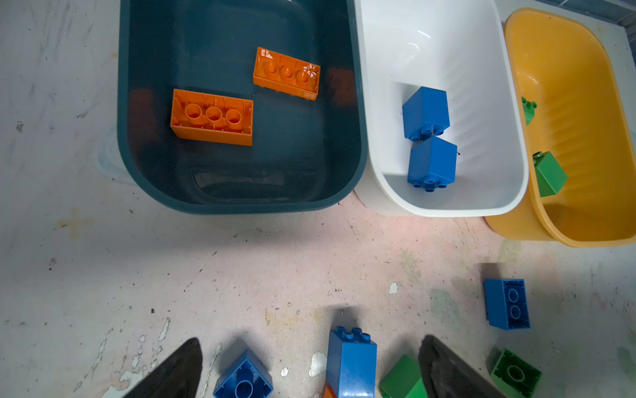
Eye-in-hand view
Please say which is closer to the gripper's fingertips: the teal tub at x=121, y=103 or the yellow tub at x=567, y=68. The teal tub
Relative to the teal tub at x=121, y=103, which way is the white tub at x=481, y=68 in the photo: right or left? Right
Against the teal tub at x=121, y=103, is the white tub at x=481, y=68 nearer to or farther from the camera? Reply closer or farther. Farther
